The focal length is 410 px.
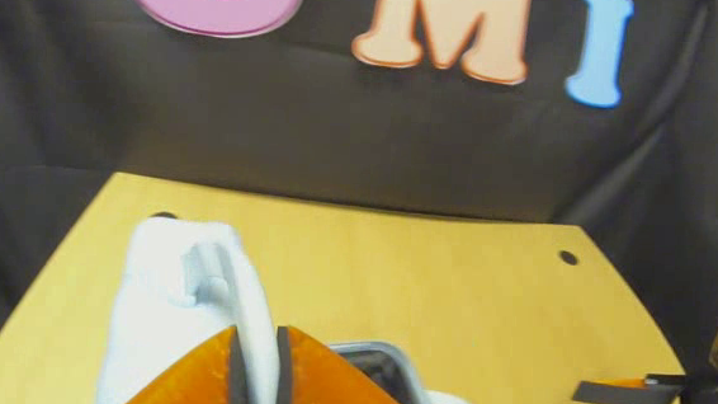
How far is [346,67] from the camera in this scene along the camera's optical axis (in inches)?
23.31

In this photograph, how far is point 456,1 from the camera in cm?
56.3

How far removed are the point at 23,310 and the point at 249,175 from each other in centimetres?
44.0

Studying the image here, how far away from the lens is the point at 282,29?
531 mm

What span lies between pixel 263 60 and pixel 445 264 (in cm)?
48.9

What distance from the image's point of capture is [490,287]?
67.0cm

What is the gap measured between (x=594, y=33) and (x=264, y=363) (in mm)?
862

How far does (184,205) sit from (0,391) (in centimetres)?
46.1

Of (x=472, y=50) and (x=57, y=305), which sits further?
(x=472, y=50)

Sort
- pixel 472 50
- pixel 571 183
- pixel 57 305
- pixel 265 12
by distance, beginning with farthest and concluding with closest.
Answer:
pixel 571 183
pixel 472 50
pixel 265 12
pixel 57 305

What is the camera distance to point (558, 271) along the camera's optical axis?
0.76 m

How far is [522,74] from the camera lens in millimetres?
671

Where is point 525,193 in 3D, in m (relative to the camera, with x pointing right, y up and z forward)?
(0.373, 0.012, 0.850)

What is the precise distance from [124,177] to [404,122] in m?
0.52

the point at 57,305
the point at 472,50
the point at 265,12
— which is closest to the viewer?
the point at 57,305

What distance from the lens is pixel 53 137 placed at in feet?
1.76

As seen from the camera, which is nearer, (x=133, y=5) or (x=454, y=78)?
(x=133, y=5)

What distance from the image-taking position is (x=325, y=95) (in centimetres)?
61.1

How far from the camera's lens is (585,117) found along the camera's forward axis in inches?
30.20

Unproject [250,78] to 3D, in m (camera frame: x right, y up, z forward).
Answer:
(-0.158, 0.211, 0.565)

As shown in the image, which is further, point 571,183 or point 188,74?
point 571,183

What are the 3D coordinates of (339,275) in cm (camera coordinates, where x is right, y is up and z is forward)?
(-2.7, -12.7, 61.3)

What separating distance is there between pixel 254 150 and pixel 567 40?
0.64 metres
